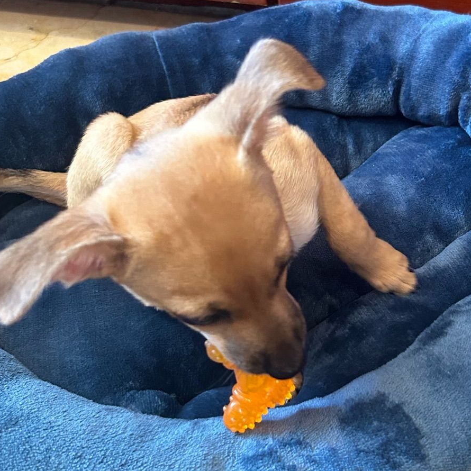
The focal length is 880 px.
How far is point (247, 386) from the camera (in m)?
0.504
